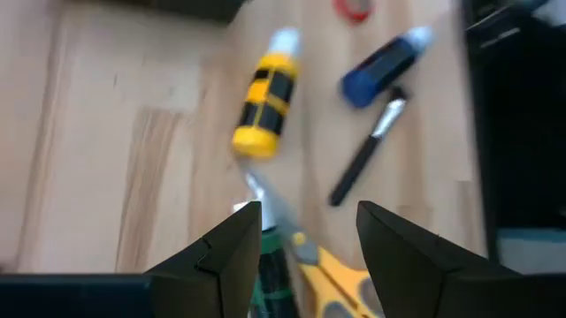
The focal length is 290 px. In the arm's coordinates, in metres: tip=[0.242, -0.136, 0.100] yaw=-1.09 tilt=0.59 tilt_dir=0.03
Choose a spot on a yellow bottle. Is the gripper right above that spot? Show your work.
Yellow bottle: pixel (263, 105)
Where the gripper would land: (256, 211)
Offset right in the picture: about -0.002 m
Offset up in the picture: about 0.074 m
Picture right, in the arm's axes = (cos(yaw), sin(yaw)) = (cos(-1.09), sin(-1.09)) = (0.462, -0.887)
Picture up, in the arm's axes = (-sin(yaw), cos(yaw)) = (0.887, 0.462)
Move = offset right * picture right + offset up * picture up = -0.002 * (0.462, -0.887) + 0.074 * (0.887, 0.462) = (0.065, 0.036) m
Goal = tip + move = (0.242, -0.136) + (0.065, 0.036) = (0.307, -0.100) m
Length of the move = sqrt(0.065^2 + 0.036^2) = 0.074 m
Lined up (within 0.02 m)? 0.074 >= 0.02, so no
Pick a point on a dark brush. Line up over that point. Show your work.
Dark brush: pixel (367, 157)
Where the gripper would land: (256, 211)
Offset right in the picture: about 0.094 m
Offset up in the picture: about 0.046 m
Picture right, in the arm's axes = (cos(yaw), sin(yaw)) = (cos(-1.09), sin(-1.09)) = (0.462, -0.887)
Picture up, in the arm's axes = (-sin(yaw), cos(yaw)) = (0.887, 0.462)
Move = offset right * picture right + offset up * picture up = 0.094 * (0.462, -0.887) + 0.046 * (0.887, 0.462) = (0.084, -0.062) m
Goal = tip + move = (0.242, -0.136) + (0.084, -0.062) = (0.326, -0.198) m
Length of the move = sqrt(0.084^2 + (-0.062)^2) = 0.104 m
Lined up to begin with (within 0.02 m)? 0.104 >= 0.02, so no
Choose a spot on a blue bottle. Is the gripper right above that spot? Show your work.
Blue bottle: pixel (382, 64)
Where the gripper would land: (256, 211)
Offset right in the picture: about 0.101 m
Offset up in the picture: about 0.124 m
Picture right, in the arm's axes = (cos(yaw), sin(yaw)) = (cos(-1.09), sin(-1.09)) = (0.462, -0.887)
Picture up, in the arm's axes = (-sin(yaw), cos(yaw)) = (0.887, 0.462)
Move = offset right * picture right + offset up * picture up = 0.101 * (0.462, -0.887) + 0.124 * (0.887, 0.462) = (0.157, -0.032) m
Goal = tip + move = (0.242, -0.136) + (0.157, -0.032) = (0.399, -0.168) m
Length of the move = sqrt(0.157^2 + (-0.032)^2) = 0.160 m
Lined up (within 0.02 m)? 0.160 >= 0.02, so no
